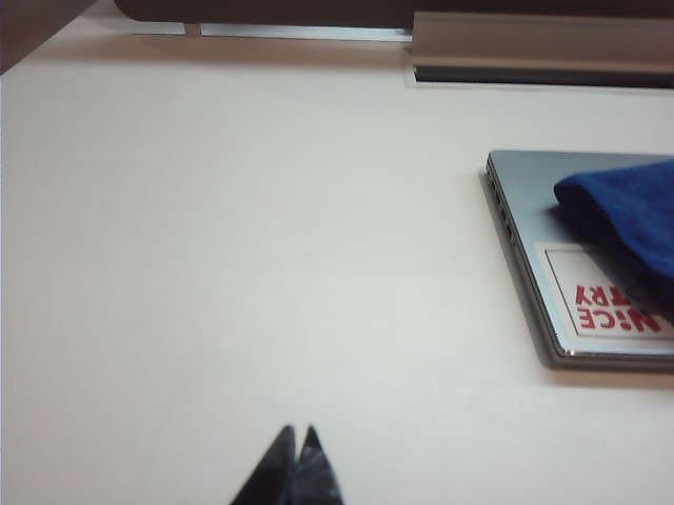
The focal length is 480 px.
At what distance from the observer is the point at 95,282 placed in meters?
0.34

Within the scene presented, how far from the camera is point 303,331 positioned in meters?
0.31

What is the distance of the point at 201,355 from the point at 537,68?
0.58m

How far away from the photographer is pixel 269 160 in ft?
1.53

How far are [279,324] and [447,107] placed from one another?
36.2 cm

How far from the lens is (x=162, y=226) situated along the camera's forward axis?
38.7 centimetres

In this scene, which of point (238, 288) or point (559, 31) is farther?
point (559, 31)

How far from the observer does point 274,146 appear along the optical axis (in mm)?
485

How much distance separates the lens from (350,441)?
0.844 feet

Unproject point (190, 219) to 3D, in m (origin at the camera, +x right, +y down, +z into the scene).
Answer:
(-0.128, -0.028, 0.394)

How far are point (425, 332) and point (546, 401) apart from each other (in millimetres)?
80

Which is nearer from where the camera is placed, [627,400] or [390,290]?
[627,400]

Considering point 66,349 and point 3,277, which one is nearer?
point 66,349

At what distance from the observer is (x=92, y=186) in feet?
1.40

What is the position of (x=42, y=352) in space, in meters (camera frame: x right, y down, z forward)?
(-0.186, 0.061, 0.295)

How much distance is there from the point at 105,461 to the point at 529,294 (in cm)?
27.4

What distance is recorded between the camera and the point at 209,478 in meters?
0.24

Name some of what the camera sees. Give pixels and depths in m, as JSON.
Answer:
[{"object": "white-and-red sticker", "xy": [610, 305], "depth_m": 0.311}]
